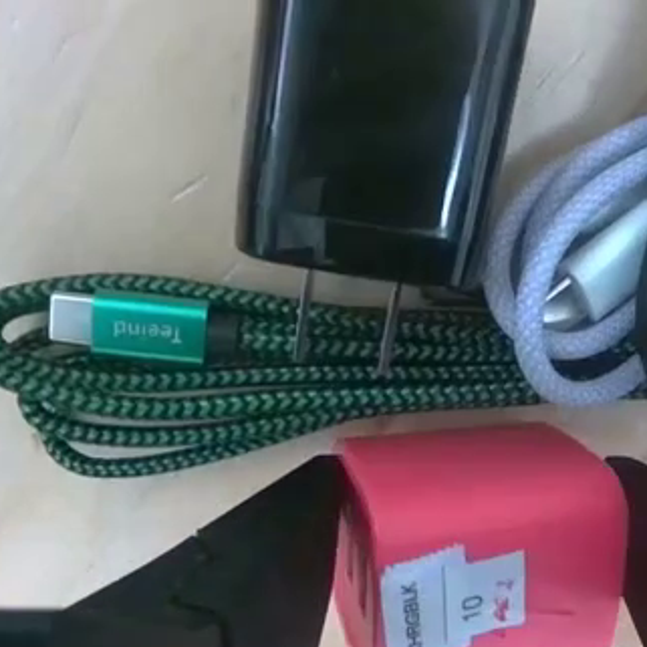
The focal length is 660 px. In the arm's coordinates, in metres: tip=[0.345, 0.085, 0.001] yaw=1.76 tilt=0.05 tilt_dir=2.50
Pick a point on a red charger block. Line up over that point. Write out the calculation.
Red charger block: pixel (468, 545)
Spot straight below the gripper: (475, 480)
Error right in the image ≈ -0.003 m
Error up in the image ≈ -0.001 m
Image right, in the arm's axes = (cos(yaw), sin(yaw)) = (cos(1.76), sin(1.76)) = (-0.188, 0.982)
Image up, in the arm's axes = (-sin(yaw), cos(yaw)) = (-0.982, -0.188)
Move = error right * image right + error up * image up = -0.003 * (-0.188, 0.982) + (-0.001) * (-0.982, -0.188) = (0.002, -0.003) m
New position = tip + move = (0.345, 0.085) + (0.002, -0.003) = (0.347, 0.082) m
Length of the move = sqrt(0.002^2 + (-0.003)^2) = 0.004 m
Lined up before moving (within 0.02 m)? 0.004 < 0.02, so yes
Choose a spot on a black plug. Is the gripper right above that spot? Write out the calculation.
Black plug: pixel (377, 121)
Spot straight below the gripper: (475, 480)
Error right in the image ≈ -0.015 m
Error up in the image ≈ 0.055 m
Image right, in the arm's axes = (cos(yaw), sin(yaw)) = (cos(1.76), sin(1.76)) = (-0.188, 0.982)
Image up, in the arm's axes = (-sin(yaw), cos(yaw)) = (-0.982, -0.188)
Move = error right * image right + error up * image up = -0.015 * (-0.188, 0.982) + 0.055 * (-0.982, -0.188) = (-0.051, -0.025) m
New position = tip + move = (0.345, 0.085) + (-0.051, -0.025) = (0.294, 0.060) m
Length of the move = sqrt((-0.051)^2 + (-0.025)^2) = 0.057 m
Lined up (within 0.02 m)? 0.057 >= 0.02, so no
